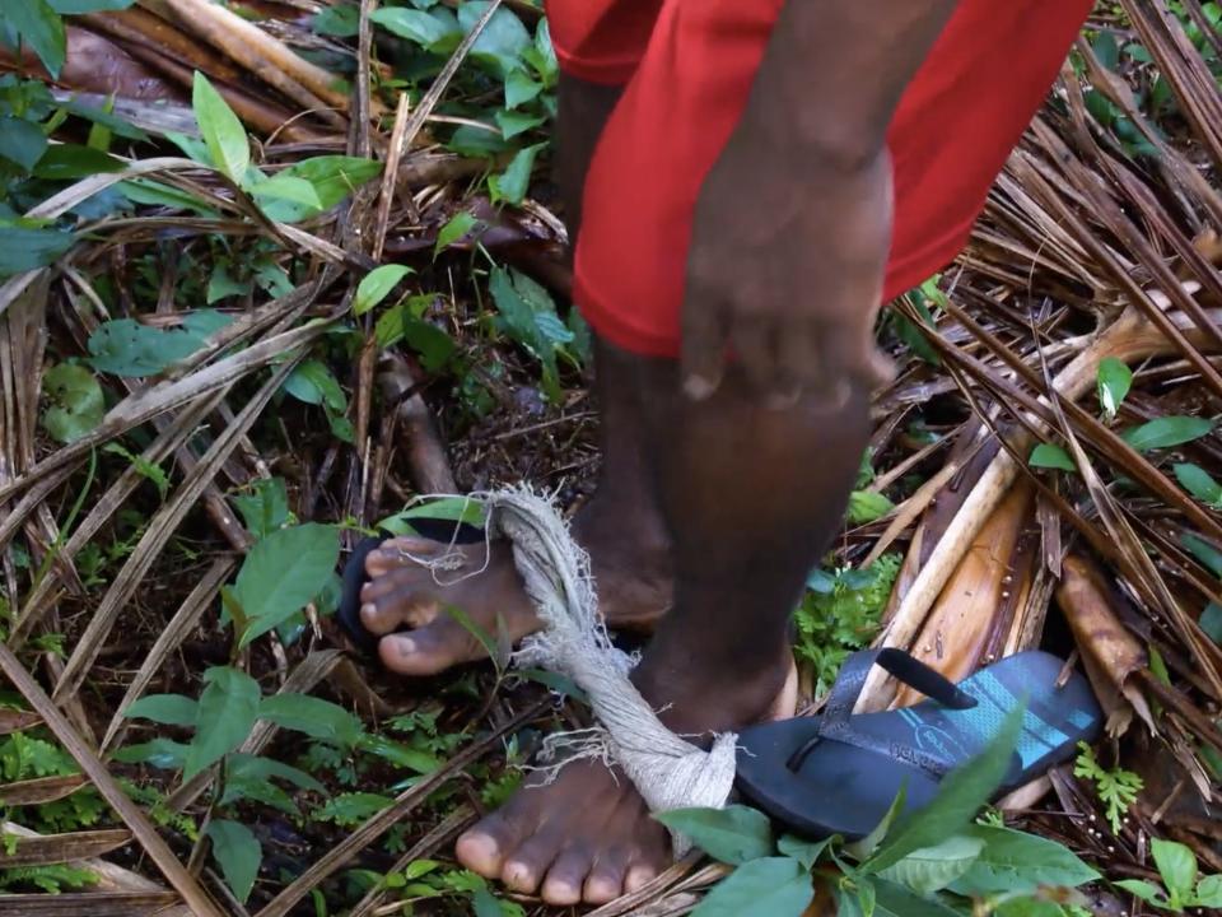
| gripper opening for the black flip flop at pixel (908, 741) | 0.11 meters. |
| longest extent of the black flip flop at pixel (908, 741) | 0.26 meters. |
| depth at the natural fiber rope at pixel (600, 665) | 1.29 meters. |
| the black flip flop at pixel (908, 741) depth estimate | 1.32 meters. |
